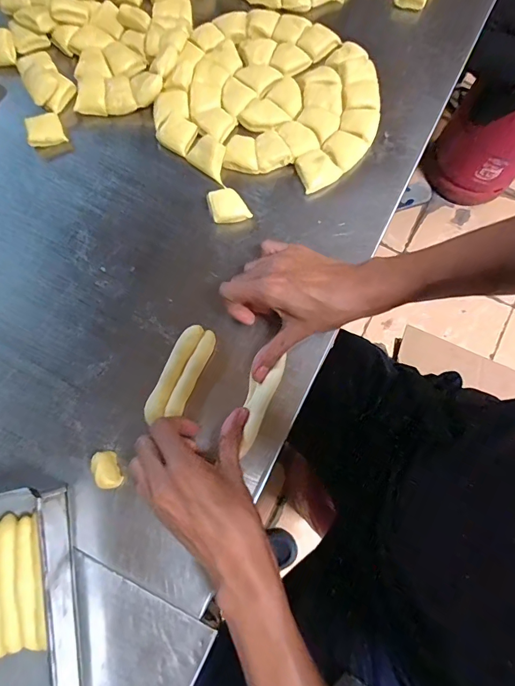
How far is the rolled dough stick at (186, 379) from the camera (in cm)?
38.8
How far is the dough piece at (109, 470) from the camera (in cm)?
36.5
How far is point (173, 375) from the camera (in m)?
0.38
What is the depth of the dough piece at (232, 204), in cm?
44.1
